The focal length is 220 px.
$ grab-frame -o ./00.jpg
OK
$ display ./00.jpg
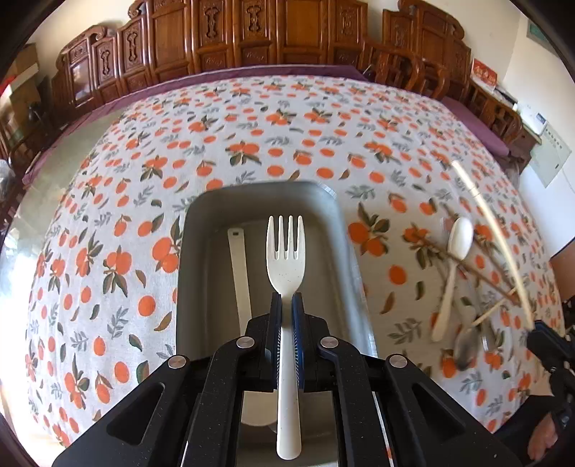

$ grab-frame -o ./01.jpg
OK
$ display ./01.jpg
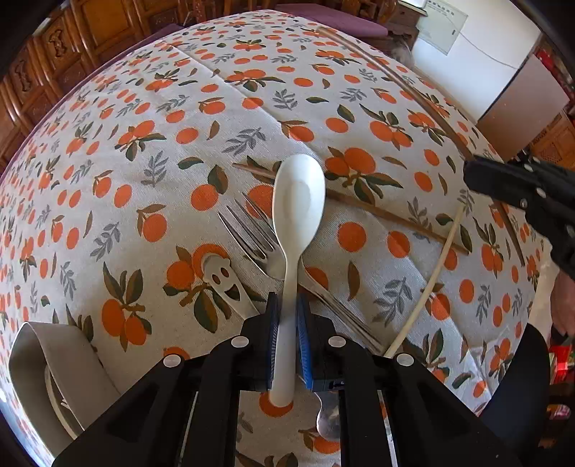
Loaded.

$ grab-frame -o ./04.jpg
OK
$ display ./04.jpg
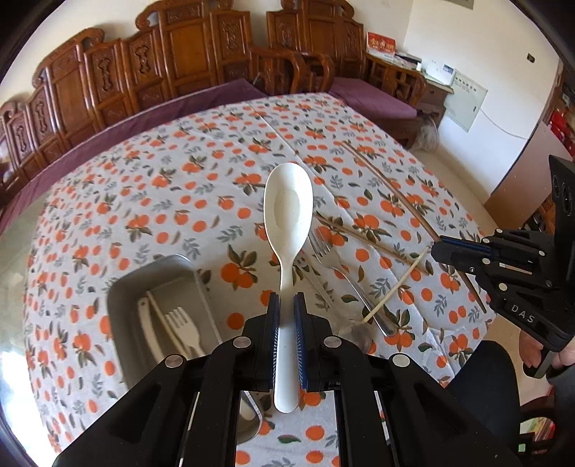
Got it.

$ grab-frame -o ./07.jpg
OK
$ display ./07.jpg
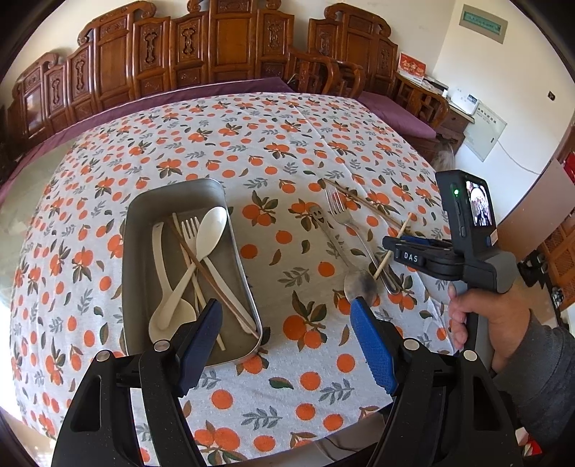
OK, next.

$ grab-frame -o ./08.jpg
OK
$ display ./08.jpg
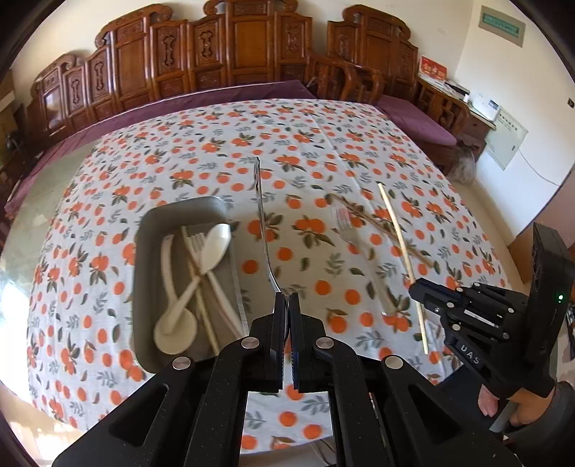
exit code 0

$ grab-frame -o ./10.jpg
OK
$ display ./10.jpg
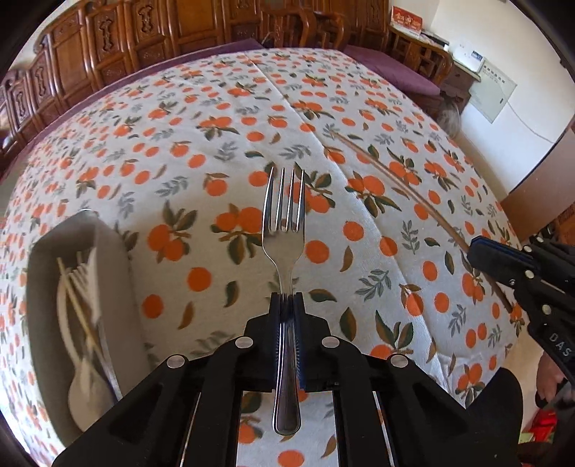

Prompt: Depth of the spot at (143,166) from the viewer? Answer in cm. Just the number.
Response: 21.6

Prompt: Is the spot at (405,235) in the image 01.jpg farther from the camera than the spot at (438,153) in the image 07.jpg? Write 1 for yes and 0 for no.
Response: 0

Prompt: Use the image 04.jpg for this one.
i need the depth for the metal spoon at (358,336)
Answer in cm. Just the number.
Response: 23.6

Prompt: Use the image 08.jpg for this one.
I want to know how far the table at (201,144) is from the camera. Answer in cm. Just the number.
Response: 43.1

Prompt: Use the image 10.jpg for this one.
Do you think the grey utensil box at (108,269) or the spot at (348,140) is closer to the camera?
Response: grey utensil box at (108,269)

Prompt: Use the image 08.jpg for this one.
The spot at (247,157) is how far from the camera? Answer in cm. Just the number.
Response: 40.8

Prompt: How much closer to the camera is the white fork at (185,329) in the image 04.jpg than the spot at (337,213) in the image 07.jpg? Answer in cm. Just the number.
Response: 9.7

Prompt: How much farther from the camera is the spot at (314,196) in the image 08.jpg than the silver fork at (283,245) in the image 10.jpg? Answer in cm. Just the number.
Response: 20.6

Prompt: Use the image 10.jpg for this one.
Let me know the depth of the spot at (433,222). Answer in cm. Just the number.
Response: 21.2

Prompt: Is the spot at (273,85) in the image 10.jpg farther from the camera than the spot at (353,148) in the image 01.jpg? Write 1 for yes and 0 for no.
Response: 1

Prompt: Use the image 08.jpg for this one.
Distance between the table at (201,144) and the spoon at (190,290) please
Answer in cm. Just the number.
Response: 34.5

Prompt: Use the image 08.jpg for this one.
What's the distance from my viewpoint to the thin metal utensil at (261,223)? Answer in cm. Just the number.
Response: 31.9

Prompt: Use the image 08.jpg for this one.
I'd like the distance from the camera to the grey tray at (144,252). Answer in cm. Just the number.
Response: 24.0

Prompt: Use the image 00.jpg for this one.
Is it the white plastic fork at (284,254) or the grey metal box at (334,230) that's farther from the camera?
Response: grey metal box

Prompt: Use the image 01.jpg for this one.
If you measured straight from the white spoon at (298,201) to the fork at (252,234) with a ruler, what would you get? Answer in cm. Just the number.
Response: 3.7

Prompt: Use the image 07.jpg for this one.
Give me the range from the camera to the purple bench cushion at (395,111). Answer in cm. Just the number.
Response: 96.8

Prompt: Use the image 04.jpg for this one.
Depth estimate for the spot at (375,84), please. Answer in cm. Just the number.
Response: 111.8

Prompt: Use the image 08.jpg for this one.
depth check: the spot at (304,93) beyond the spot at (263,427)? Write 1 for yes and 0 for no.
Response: 1

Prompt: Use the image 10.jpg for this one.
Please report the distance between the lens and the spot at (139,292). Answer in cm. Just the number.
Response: 15.8

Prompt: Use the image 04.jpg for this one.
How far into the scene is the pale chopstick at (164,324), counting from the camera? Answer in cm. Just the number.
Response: 22.5

